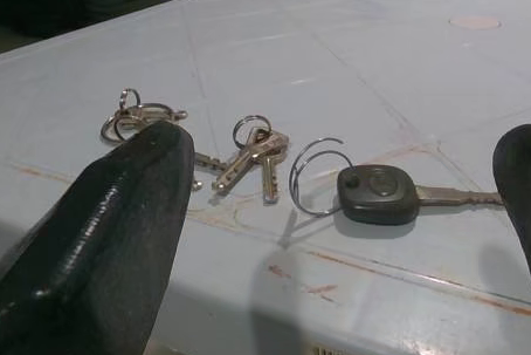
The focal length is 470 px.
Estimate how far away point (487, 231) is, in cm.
18.4
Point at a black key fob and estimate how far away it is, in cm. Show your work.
Pixel: (376, 193)
Opposite edges: (338, 195), (416, 195)
Size in the image = 416 - 338 = 78 px
Actual size ≈ 3.2 cm
Depth = focal length * actual size / size in the image = 470 * 3.2 / 78 = 19.3 cm
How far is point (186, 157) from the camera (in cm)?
9.6
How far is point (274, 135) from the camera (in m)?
0.246
